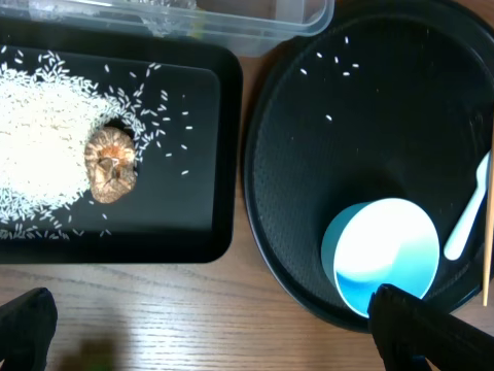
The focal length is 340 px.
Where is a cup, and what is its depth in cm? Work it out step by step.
Location: (381, 243)
Edges: (325, 273), (437, 234)
Apparent size = sqrt((437 - 325)^2 + (273 - 234)^2) = 119 px
Actual size ≈ 11.8 cm
Depth = focal length * actual size / apparent size = 340 * 11.8 / 119 = 33.7 cm
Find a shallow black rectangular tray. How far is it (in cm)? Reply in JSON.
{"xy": [171, 223], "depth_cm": 32.3}
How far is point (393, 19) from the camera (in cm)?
35.1
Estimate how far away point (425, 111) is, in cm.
37.0
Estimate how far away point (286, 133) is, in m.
0.337
